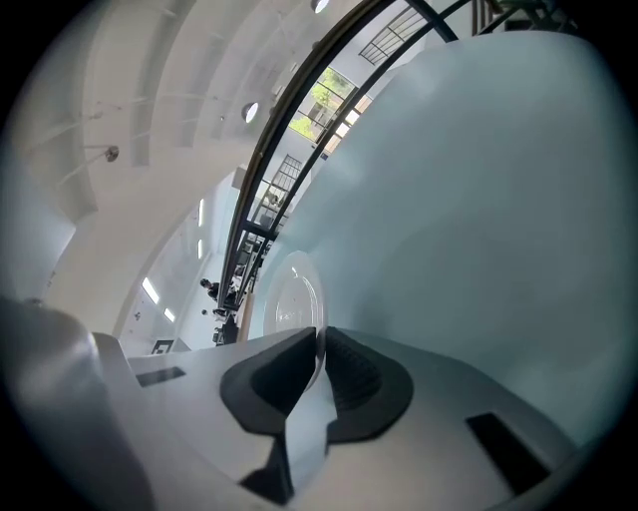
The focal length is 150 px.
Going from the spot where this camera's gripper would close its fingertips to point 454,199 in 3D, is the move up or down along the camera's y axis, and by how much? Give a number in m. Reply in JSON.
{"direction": "up", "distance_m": 0.103}

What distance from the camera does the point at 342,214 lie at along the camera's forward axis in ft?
0.89

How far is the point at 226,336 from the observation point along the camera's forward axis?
1019mm

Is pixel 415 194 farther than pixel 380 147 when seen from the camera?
No

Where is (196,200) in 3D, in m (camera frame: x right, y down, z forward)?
(-2.502, -1.106, 2.451)

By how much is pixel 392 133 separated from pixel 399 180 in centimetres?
13.6

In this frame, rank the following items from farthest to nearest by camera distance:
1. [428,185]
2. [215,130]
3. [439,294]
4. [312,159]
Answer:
[215,130]
[312,159]
[428,185]
[439,294]

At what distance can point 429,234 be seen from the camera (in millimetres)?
119

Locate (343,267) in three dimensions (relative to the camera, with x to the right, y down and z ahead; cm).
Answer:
(3.3, 1.9, 21.4)

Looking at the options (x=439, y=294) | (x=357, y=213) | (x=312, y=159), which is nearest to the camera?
(x=439, y=294)

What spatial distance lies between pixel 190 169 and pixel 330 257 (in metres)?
4.45

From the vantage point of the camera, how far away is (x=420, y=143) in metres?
0.15

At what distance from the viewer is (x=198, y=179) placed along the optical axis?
106.95 inches

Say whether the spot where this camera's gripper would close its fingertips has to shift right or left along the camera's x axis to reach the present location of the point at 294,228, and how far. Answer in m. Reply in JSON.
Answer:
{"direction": "left", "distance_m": 0.086}

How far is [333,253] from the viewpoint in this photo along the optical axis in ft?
0.83

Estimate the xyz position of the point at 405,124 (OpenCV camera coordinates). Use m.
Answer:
(0.146, -0.225, 0.190)

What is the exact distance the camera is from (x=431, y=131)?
14.0 centimetres

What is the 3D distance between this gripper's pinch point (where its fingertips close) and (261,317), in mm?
486

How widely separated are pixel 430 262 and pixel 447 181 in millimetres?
86

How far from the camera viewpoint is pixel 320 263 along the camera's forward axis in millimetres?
279

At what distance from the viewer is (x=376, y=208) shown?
0.20 metres

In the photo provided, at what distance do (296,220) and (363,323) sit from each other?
0.47 metres

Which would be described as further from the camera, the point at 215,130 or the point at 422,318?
the point at 215,130

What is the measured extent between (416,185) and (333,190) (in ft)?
0.75

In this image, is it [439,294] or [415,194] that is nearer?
[439,294]

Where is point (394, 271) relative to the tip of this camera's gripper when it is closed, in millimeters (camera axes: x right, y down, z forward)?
(80, -36, 33)

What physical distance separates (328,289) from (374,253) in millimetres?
94
